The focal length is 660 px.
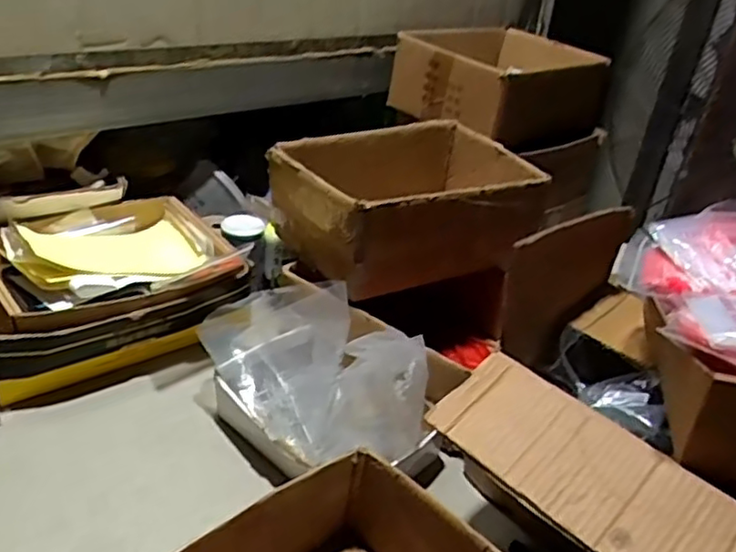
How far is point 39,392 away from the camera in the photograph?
0.817 m

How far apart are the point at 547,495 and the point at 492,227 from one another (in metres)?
0.455

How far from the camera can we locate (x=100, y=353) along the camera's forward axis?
0.836 metres

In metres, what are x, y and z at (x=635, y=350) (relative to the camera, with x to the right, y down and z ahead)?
(0.298, 0.083, 0.740)

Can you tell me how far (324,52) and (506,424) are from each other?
0.747 metres

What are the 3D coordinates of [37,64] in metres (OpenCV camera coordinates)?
(-0.414, -0.265, 0.832)

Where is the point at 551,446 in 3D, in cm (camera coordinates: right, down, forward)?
(16.6, 15.5, 60.1)

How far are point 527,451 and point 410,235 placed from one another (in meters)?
0.355

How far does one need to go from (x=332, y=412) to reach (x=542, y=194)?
42.8 centimetres

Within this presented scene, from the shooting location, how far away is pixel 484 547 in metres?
0.568

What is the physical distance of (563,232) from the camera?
68.7 cm

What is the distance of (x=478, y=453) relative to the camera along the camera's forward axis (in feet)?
1.996

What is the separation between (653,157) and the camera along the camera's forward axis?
232.7 cm

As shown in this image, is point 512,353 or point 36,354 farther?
point 36,354

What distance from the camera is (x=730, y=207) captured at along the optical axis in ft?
2.440

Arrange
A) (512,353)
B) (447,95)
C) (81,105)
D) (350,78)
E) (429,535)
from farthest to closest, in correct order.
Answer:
(350,78) > (447,95) > (81,105) > (512,353) > (429,535)

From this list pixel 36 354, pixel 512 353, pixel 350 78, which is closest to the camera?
pixel 512 353

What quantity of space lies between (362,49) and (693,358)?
0.812 metres

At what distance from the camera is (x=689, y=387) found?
1.877 feet

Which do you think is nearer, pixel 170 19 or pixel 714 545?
pixel 714 545

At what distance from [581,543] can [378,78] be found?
90.0 centimetres

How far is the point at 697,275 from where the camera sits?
0.653m

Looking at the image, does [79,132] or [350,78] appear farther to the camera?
[350,78]
